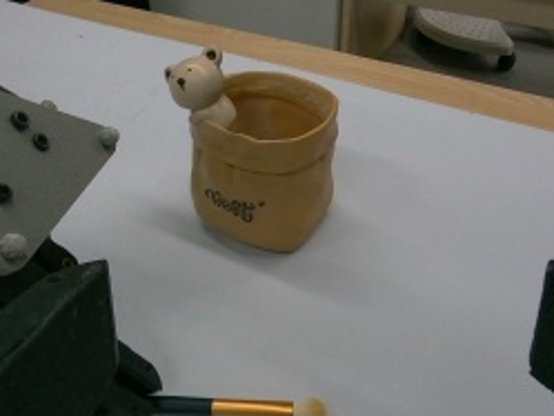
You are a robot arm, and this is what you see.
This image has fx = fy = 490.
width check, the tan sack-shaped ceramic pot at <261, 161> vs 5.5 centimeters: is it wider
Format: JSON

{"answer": true}

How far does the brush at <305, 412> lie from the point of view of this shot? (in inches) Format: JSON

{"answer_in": 8.0}

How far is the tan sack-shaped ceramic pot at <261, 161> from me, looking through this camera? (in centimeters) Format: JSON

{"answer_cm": 23.2}

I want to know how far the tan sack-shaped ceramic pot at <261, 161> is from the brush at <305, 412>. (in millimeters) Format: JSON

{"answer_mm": 116}

